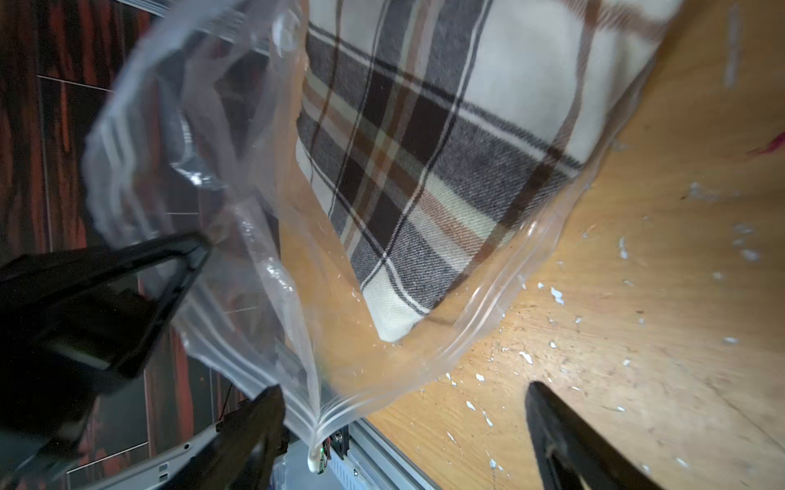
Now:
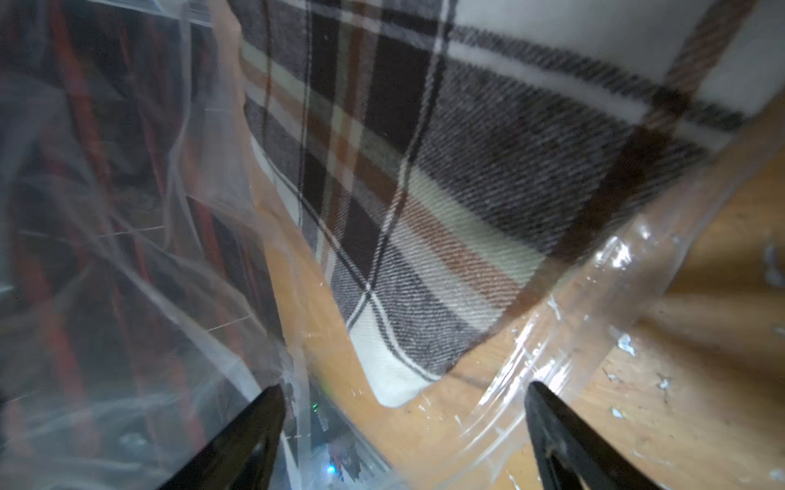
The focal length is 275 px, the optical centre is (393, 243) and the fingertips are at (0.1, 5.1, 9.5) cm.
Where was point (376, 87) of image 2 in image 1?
[412, 124]
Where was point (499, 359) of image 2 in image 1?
[461, 307]
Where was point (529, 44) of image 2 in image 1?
[496, 117]
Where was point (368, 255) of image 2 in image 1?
[389, 231]
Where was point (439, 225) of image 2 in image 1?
[441, 207]
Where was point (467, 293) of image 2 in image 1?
[453, 247]
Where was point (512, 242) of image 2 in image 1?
[480, 214]
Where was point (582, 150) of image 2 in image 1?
[516, 170]
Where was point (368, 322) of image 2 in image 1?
[382, 278]
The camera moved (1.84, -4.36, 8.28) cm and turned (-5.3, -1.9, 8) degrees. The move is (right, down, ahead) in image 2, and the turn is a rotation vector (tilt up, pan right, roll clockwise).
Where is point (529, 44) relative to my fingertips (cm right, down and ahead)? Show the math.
In image 1: (496, 117)
Lens distortion: small, but non-square pixels can throw off triangulation
Depth by eye ≈ 8.6 cm
Right of the camera ≈ 4.2 cm
Down from the camera ≈ -5.8 cm
From the fingertips = (right, down, depth) - fingertips = (4.2, -5.8, 8.6) - (0.1, 5.1, 9.5) = (4.1, -10.9, -0.9) cm
Between the fingers? no
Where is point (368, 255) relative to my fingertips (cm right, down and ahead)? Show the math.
In image 1: (389, 231)
Lens distortion: small
Corrected for the turn = (389, 231) rotated by (5.3, 1.9, -8) degrees = (395, 205)
Parallax in y = 205 - 255 = -50 px
Pixels from centre = 205 - 243 = -38 px
Depth = (focal length * move down - pixels from centre * move ahead) / parallax = (275 * (-4.36) - (-38) * 8.28) / (-50) = (-1199 - (-314.64)) / (-50) = -884.36 / (-50) = 17.7 cm
Right of the camera = (x - centre x) * depth / focal length = (368 - 393) * 17.7 / 275 = -1.6 cm
Down from the camera = (y - centre y) * depth / focal length = (255 - 243) * 17.7 / 275 = 0.8 cm
From the fingertips = (right, down, depth) - fingertips = (-1.6, 0.8, 17.7) - (0.1, 5.1, 9.5) = (-1.7, -4.3, 8.2) cm
Between the fingers? no
